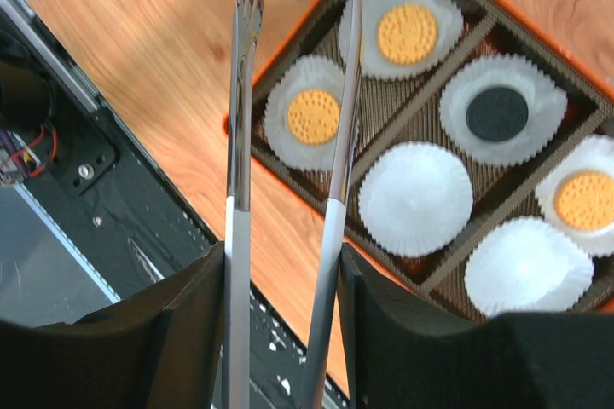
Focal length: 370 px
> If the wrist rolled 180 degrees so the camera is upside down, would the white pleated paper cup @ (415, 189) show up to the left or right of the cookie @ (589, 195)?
Right.
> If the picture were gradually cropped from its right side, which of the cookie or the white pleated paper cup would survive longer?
The white pleated paper cup.
